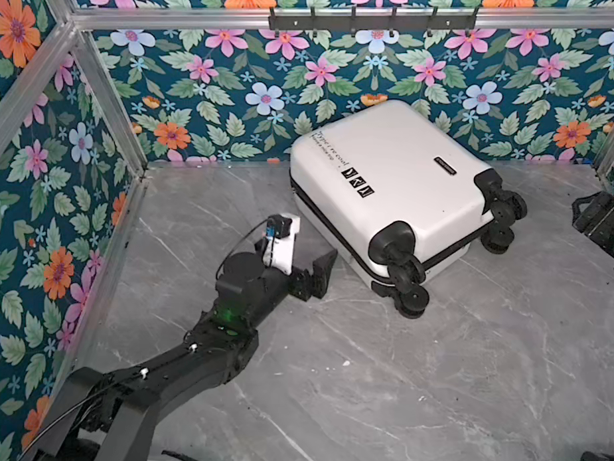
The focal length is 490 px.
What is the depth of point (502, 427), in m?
0.834
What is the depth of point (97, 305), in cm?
102.3
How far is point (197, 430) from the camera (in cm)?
83.1
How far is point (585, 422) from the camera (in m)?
0.838
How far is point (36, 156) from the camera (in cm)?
88.4
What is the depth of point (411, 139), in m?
0.994
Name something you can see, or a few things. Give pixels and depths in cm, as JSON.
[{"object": "white hard-shell suitcase", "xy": [392, 186], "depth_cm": 90.1}]
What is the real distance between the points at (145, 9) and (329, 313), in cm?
69.2
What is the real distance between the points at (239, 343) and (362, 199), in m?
0.350
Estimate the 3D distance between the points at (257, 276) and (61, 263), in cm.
52.5
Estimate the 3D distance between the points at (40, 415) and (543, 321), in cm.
96.2
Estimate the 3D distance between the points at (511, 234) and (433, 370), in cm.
34.8
